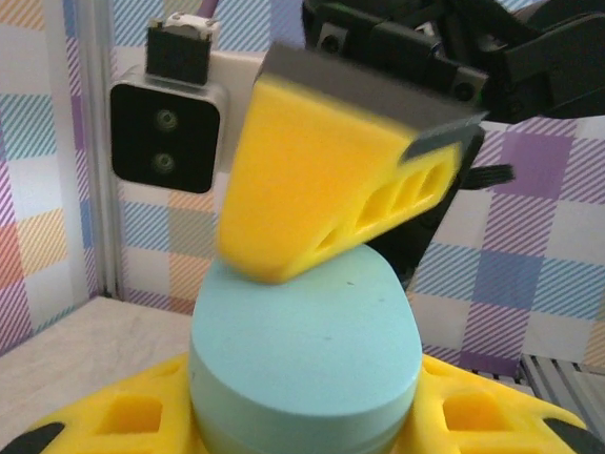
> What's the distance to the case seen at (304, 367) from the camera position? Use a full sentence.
The estimated depth of the case seen at (304, 367) from the camera is 6.0 centimetres.
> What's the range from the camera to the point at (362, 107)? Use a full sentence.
The estimated depth of the point at (362, 107) from the camera is 7.7 centimetres.
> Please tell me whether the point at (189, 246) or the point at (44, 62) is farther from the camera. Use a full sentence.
Out of the point at (189, 246) and the point at (44, 62), the one further from the camera is the point at (189, 246).
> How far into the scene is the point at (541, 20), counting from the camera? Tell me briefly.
The camera depth at the point at (541, 20) is 18.3 centimetres.
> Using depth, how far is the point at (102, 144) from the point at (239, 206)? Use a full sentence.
Taking depth into account, the point at (102, 144) and the point at (239, 206) are 71.6 centimetres apart.
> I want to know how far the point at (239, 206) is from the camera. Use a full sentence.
The range from the camera to the point at (239, 206) is 7.5 centimetres.
